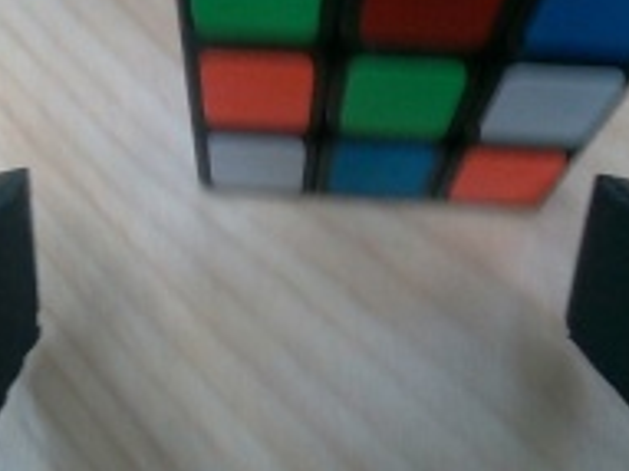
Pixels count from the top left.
Q: What's the z-distance of the point at (123, 255) from the camera in cm?
A: 11.1
Q: What depth would a depth sensor at the camera report for the point at (515, 166) in cm?
A: 10.9
Q: Give me the depth of the point at (314, 251). Use cm.
A: 11.4
Q: What distance is the point at (156, 199) from the camera at in cm?
A: 11.6
Q: Range to the point at (251, 195) in cm?
A: 11.7
Q: Now find how far the point at (472, 396) is from the point at (314, 251). Use cm.
A: 3.1
Q: Please compute the straight-line distance between the point at (515, 166) and the point at (156, 199). Use cm.
A: 5.6
Q: Calculate the distance from the point at (251, 195) to the point at (123, 255). Use cm.
A: 2.3
